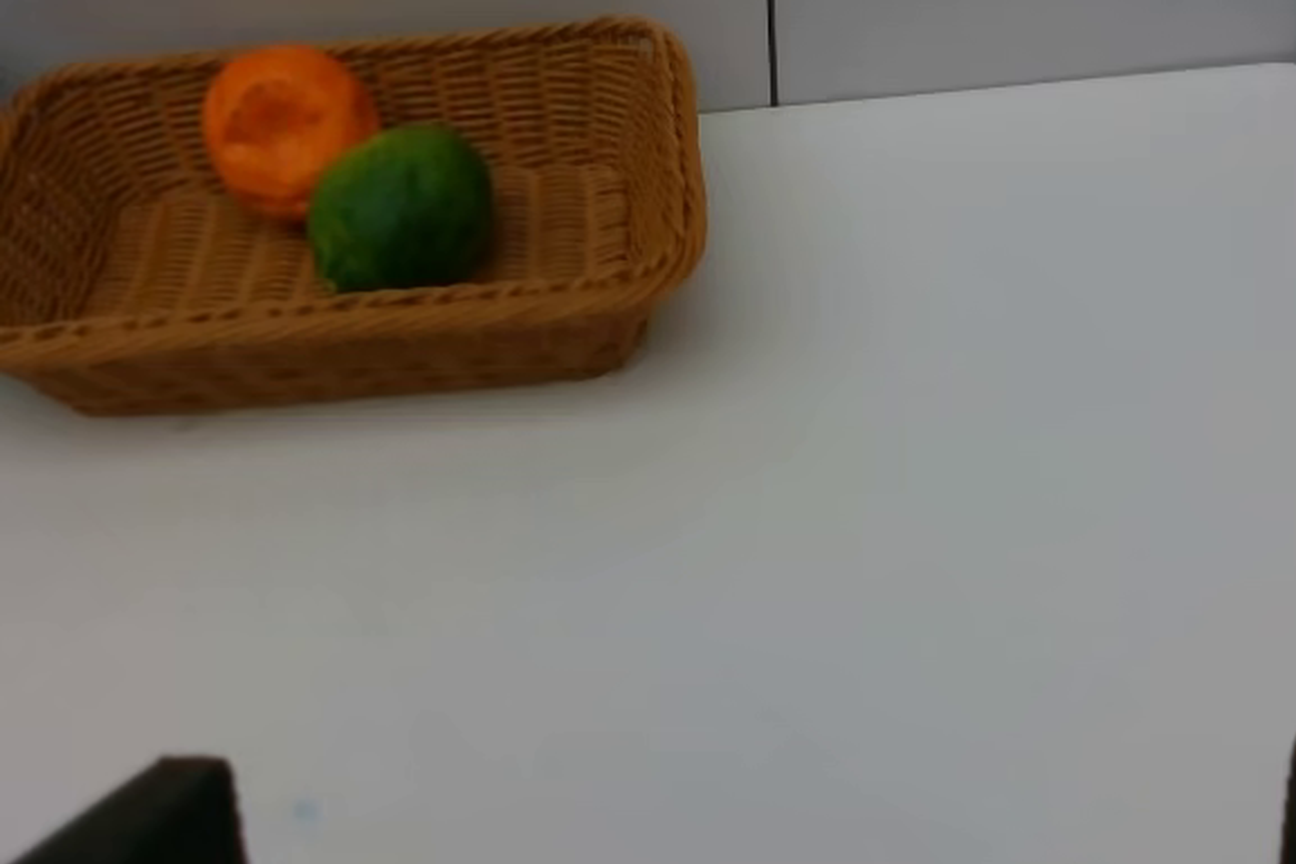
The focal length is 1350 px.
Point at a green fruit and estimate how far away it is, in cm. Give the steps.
Location: (400, 212)
Edges: (309, 215), (492, 199)
Apparent size = √((492 − 309)² + (215 − 199)²) = 184 px
Actual size ≈ 7.3 cm
Depth = focal length × actual size ÷ apparent size = 1350 × 7.3 ÷ 184 = 53.6 cm
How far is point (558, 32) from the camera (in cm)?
60.9
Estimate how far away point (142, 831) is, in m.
0.10
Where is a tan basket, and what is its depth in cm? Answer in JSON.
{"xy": [600, 104], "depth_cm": 63.0}
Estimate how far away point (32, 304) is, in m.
0.55
